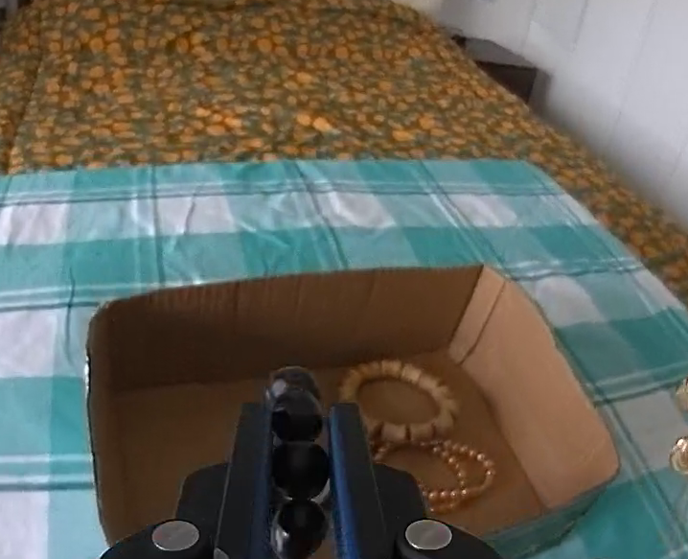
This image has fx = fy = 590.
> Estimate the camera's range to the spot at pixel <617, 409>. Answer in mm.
472 mm
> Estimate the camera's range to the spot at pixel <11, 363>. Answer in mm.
394 mm
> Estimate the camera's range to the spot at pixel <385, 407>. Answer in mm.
430 mm
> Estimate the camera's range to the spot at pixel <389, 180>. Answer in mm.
729 mm
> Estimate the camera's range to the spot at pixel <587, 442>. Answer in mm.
352 mm
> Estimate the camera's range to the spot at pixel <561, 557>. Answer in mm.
353 mm
